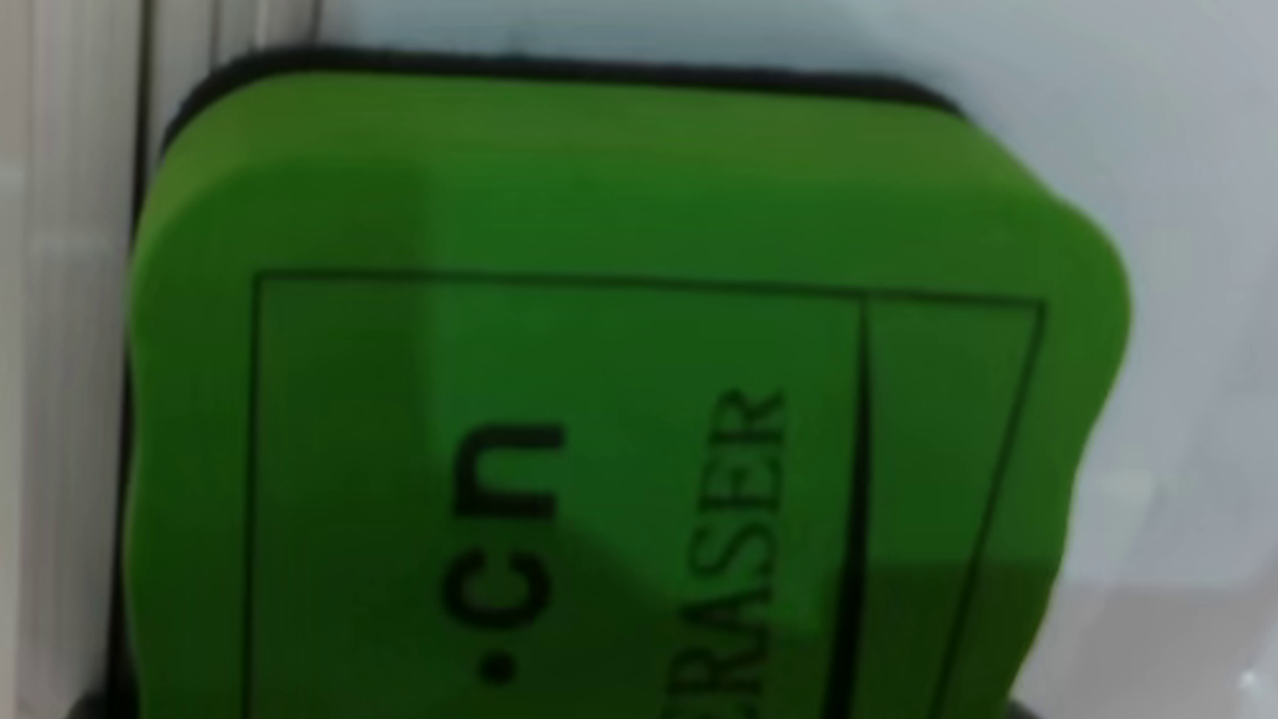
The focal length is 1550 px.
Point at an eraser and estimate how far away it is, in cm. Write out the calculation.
Pixel: (623, 518)
Edges: (126, 508), (1065, 531)
Size in the image = √((1065 − 126)² + (531 − 508)²) = 939 px
Real size ≈ 5.5 cm
Distance from the camera = focal length × real size / size in the image = 1550 × 5.5 / 939 = 9.1 cm
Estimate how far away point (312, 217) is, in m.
0.081
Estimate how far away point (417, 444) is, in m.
0.087
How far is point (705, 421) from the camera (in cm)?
8.8
